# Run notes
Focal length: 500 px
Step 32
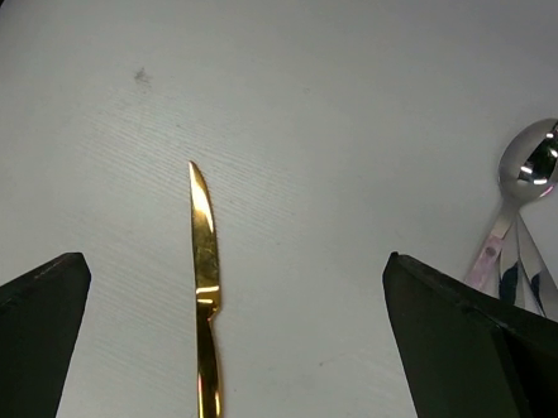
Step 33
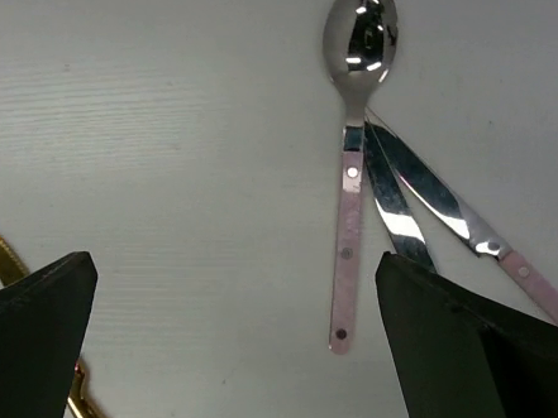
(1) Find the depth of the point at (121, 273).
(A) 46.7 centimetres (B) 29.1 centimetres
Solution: (B)
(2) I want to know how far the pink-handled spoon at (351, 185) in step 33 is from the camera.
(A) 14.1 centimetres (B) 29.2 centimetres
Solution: (B)
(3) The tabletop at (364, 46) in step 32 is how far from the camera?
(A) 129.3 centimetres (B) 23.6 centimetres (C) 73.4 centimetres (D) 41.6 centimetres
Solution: (D)
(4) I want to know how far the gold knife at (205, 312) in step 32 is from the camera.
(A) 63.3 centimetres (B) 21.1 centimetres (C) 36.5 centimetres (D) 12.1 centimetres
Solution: (C)
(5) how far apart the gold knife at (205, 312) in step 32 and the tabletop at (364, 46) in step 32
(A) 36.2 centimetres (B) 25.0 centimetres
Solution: (B)
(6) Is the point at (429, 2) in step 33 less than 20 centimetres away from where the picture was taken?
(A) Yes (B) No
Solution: (B)
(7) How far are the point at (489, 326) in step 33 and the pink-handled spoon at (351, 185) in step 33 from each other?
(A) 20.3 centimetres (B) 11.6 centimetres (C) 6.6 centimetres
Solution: (A)
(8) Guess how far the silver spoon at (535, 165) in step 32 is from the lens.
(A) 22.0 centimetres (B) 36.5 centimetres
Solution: (B)
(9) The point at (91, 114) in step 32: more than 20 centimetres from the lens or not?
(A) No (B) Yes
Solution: (B)
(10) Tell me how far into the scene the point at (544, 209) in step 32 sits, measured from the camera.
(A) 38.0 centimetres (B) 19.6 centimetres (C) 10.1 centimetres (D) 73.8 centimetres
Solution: (A)
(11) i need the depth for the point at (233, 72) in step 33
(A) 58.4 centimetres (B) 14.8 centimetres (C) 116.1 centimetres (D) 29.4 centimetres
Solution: (D)
